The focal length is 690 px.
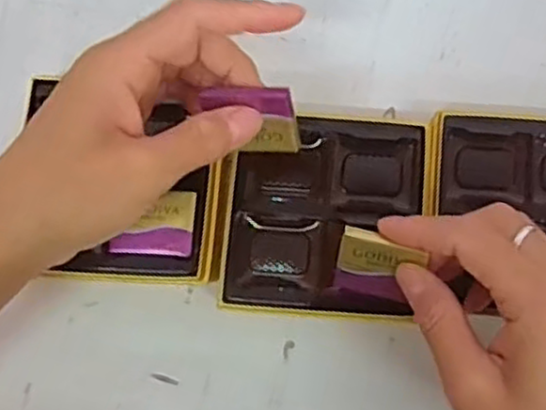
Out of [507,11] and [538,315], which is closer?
[538,315]

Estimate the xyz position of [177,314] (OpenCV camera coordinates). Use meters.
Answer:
(-0.046, 0.054, 0.369)

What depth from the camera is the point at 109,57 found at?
26.5 centimetres

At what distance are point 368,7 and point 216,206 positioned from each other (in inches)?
5.45

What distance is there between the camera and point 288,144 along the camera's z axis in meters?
0.300

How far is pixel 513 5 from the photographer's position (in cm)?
36.2

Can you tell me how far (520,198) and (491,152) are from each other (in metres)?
0.027

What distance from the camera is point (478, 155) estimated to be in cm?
33.4

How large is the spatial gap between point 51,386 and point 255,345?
103 mm

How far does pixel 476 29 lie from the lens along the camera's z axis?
1.195 ft

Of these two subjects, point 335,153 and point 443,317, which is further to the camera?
point 335,153

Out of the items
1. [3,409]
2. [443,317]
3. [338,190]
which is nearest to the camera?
[443,317]

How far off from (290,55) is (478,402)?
0.661ft

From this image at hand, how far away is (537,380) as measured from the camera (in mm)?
249

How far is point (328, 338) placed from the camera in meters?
0.360

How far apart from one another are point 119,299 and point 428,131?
0.583 feet

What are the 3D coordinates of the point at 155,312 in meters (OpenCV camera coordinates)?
(-0.057, 0.053, 0.372)

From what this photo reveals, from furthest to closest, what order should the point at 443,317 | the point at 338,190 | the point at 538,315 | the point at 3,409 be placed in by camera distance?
the point at 3,409, the point at 338,190, the point at 443,317, the point at 538,315

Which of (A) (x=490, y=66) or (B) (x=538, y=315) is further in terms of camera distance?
(A) (x=490, y=66)

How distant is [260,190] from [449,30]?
0.137 metres

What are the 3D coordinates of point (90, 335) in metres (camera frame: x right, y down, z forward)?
(-0.090, 0.064, 0.377)

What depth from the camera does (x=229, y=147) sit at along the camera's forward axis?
28.4cm

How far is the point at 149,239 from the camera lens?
0.344m
